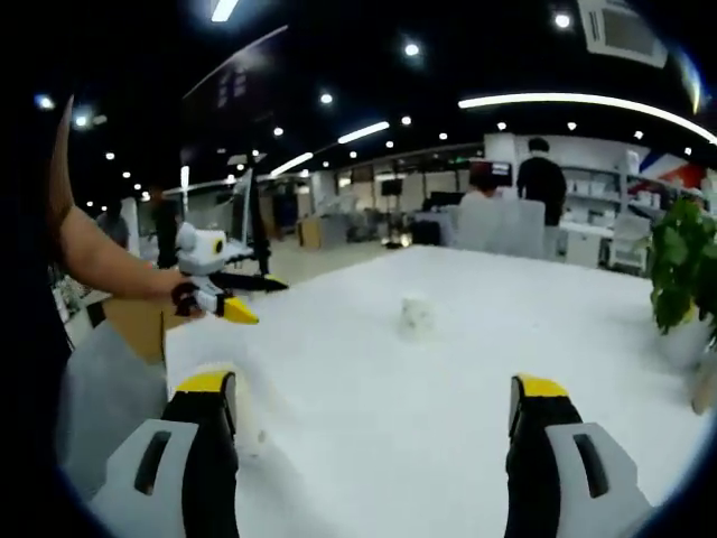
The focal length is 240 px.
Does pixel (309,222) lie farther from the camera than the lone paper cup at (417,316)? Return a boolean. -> True
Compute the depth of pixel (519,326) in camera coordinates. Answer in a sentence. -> The camera depth at pixel (519,326) is 40.6 cm.
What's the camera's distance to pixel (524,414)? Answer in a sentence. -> Looking through the camera, pixel (524,414) is about 6.5 cm away.
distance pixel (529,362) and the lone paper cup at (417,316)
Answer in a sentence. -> The Euclidean distance from pixel (529,362) to the lone paper cup at (417,316) measures 21.2 cm.
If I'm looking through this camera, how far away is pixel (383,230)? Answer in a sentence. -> Pixel (383,230) appears at a camera distance of 607.8 cm.
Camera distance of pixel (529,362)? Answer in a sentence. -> Seen from the camera, pixel (529,362) lies at a depth of 30.1 cm.
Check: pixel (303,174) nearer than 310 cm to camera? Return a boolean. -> False
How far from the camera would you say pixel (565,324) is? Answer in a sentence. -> In this image, the depth of pixel (565,324) is roughly 37.3 cm.
